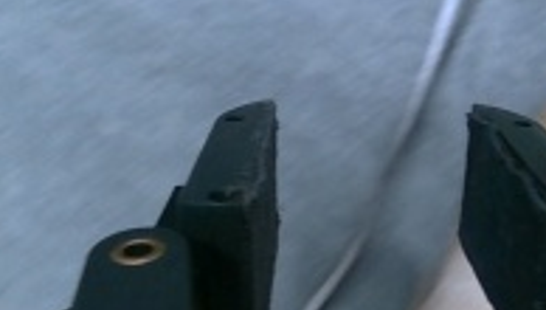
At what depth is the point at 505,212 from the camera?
0.266 ft

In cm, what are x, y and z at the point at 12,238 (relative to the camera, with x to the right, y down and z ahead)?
(-5.9, 1.9, 14.5)

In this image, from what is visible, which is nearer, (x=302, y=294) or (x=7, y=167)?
(x=302, y=294)

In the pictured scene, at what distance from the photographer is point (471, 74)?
15.7 centimetres

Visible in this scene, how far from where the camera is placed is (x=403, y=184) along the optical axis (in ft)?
0.451

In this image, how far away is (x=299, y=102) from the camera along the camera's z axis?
158 mm

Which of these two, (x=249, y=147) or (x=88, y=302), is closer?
(x=88, y=302)

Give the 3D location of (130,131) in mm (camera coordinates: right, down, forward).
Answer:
(-36, -6, 161)

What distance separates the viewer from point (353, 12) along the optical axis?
0.168m

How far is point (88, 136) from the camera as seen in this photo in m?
0.162

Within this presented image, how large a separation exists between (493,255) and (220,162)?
0.133 ft

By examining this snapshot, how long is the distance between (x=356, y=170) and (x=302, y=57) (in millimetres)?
40

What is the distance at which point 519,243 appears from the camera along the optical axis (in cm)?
7.7

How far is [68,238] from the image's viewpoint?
5.65 inches

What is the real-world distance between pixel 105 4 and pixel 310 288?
10.7 centimetres

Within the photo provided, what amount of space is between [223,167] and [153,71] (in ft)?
0.309

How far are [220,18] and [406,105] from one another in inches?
2.33

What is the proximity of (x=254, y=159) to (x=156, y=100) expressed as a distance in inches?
3.45

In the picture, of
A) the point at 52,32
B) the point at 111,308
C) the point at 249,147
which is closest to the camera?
the point at 111,308

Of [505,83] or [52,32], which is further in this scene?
[52,32]

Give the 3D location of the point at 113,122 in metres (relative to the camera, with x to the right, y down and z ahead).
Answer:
(-0.041, -0.009, 0.163)

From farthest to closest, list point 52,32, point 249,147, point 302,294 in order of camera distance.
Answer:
1. point 52,32
2. point 302,294
3. point 249,147

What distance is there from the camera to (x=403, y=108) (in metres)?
0.151
